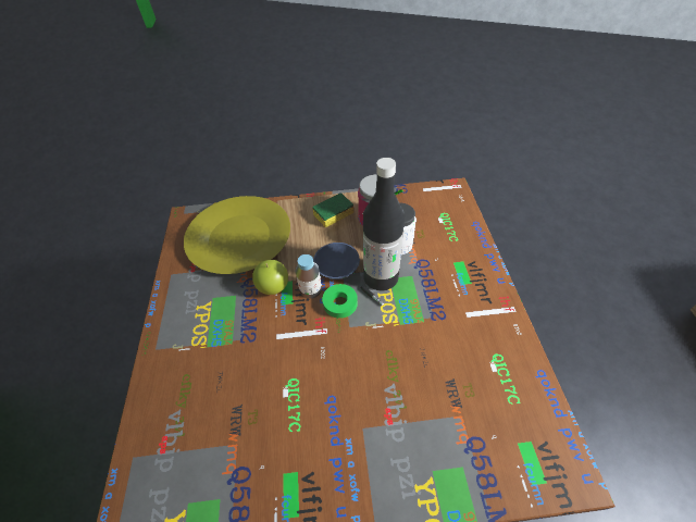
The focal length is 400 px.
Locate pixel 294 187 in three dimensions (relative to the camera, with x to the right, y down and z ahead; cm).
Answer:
(-26.6, -36.3, 199.7)

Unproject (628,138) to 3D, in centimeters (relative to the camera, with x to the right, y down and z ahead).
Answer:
(149.1, -65.2, 215.1)

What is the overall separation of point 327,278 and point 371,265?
123 mm

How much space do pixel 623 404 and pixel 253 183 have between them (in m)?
1.757

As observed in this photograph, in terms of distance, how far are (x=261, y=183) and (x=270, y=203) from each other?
1.072 metres

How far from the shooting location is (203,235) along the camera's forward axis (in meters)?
0.964

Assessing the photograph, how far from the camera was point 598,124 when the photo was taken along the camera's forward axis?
2.241m

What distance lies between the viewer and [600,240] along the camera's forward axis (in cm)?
171.0

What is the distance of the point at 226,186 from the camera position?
202.0 centimetres

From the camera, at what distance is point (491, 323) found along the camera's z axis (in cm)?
79.6

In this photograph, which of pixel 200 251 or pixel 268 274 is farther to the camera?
pixel 200 251

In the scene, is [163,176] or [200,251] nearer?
[200,251]

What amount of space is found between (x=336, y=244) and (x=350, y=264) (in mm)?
58

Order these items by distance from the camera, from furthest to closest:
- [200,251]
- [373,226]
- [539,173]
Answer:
[539,173] → [200,251] → [373,226]

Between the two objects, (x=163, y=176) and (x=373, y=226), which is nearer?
(x=373, y=226)

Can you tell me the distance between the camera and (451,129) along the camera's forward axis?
225.8cm

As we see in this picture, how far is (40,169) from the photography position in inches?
85.23

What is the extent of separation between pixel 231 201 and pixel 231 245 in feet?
0.452

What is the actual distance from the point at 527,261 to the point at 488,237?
827mm

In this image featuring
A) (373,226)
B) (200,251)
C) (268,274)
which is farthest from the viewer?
(200,251)

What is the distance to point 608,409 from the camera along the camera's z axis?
50.12 inches

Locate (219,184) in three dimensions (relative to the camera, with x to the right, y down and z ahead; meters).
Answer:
(-0.649, -0.386, 2.033)

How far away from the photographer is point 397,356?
0.760m
